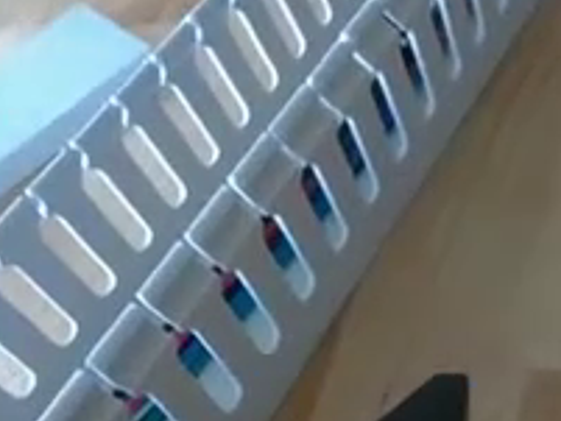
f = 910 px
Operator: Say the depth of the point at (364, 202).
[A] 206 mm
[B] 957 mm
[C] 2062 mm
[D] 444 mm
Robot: [A]
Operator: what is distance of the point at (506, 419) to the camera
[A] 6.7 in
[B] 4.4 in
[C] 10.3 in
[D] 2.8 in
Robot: [A]
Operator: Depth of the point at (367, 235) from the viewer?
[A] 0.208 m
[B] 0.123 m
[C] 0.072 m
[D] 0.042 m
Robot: [A]
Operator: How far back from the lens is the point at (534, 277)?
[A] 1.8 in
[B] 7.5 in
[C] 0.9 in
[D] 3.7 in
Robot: [B]
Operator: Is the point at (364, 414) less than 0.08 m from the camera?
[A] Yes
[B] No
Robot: [B]
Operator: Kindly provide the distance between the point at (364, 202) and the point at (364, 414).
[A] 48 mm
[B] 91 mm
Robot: [A]
